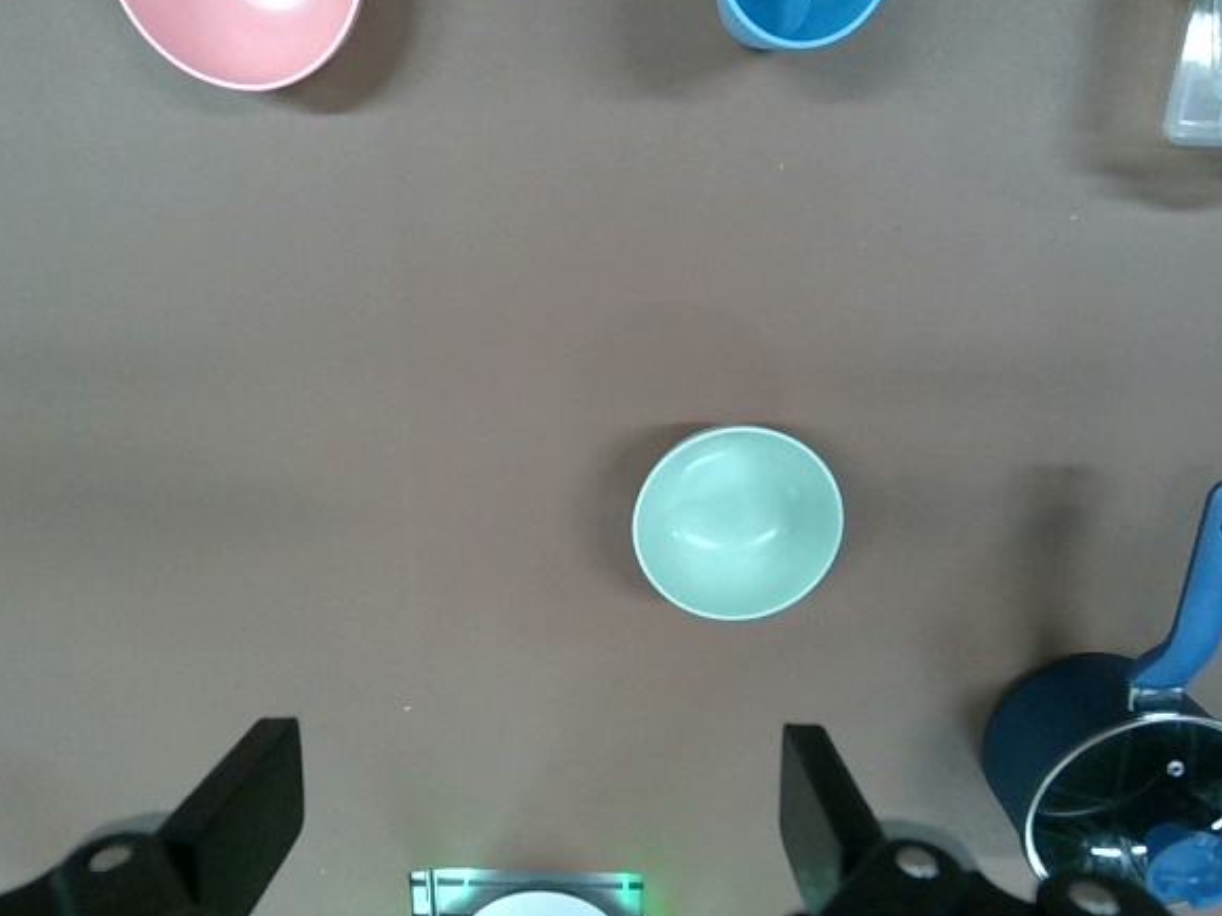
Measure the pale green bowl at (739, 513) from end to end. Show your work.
Physical span ≈ 13.5 cm
Edges: (634, 523), (843, 523)
Span in the image = 843 - 634 = 209 px
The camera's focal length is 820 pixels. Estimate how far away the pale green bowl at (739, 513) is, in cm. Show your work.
Distance from the camera = focal length * physical span / span in the image = 820 * 13.5 / 209 = 53.0 cm
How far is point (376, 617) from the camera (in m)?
0.605
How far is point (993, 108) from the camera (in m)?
0.493
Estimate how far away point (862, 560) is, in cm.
59.0
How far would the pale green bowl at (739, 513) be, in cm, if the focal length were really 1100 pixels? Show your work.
Distance from the camera = focal length * physical span / span in the image = 1100 * 13.5 / 209 = 71.1 cm
